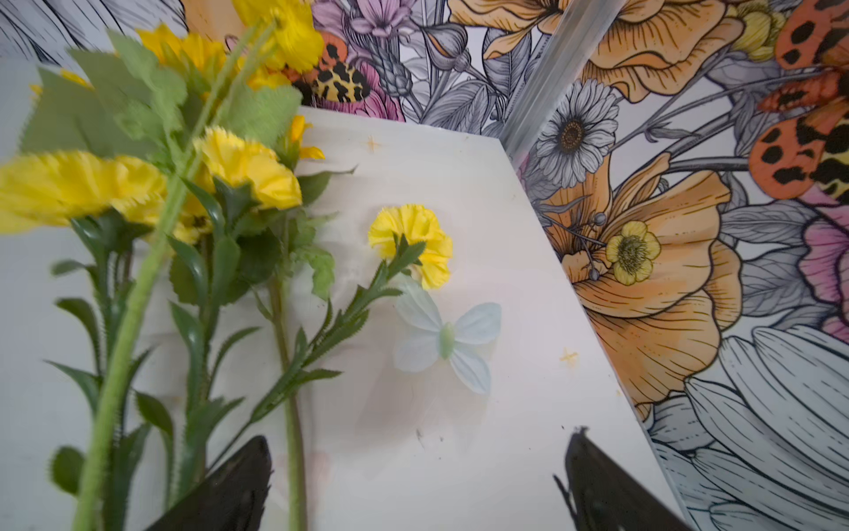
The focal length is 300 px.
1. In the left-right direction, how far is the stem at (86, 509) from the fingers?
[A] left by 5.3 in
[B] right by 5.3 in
A
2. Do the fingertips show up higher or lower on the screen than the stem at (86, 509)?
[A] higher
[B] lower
A
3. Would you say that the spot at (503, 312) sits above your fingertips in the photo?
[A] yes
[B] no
A
